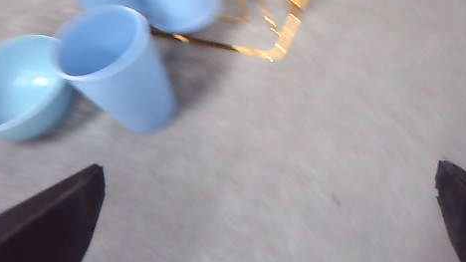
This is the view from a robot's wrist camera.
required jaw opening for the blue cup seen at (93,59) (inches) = 2.9
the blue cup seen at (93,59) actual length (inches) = 4.8
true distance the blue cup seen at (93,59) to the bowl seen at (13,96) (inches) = 5.8
